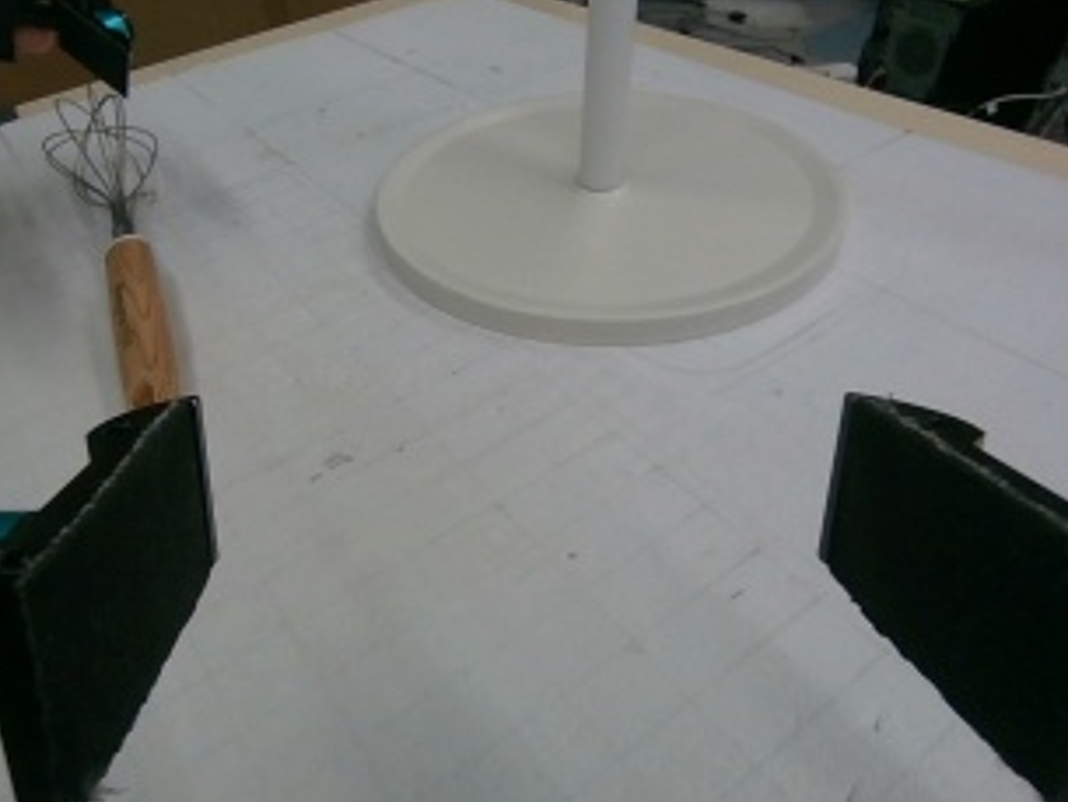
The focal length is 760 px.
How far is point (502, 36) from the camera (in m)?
0.534
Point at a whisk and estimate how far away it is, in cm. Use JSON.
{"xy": [99, 152], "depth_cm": 46.1}
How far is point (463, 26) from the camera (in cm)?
55.7
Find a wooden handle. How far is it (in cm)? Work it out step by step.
Location: (141, 323)
Edges: (112, 325), (167, 316)
Size in the image = √((167 - 112)² + (325 - 316)²) = 56 px
True size ≈ 2.1 cm
Distance from the camera = focal length · true size / size in the image = 760 · 2.1 / 56 = 28.5 cm
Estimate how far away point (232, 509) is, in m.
0.241
